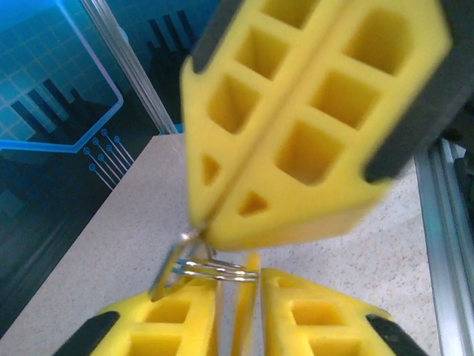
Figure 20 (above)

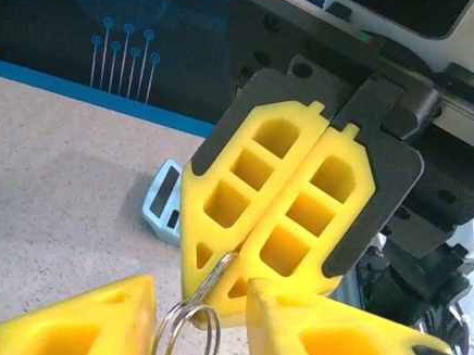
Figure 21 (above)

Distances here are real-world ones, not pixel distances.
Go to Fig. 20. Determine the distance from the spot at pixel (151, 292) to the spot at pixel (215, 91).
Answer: About 5 cm, straight-line.
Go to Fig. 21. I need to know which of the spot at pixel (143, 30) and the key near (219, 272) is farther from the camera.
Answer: The spot at pixel (143, 30) sits farther back.
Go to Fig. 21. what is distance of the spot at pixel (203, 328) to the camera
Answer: 11 cm or so.
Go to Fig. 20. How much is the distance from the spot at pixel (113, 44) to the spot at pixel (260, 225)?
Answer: roughly 85 cm
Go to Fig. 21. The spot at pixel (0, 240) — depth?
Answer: Close to 47 cm.
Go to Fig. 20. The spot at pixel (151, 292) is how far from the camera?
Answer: Roughly 7 cm from the viewpoint.
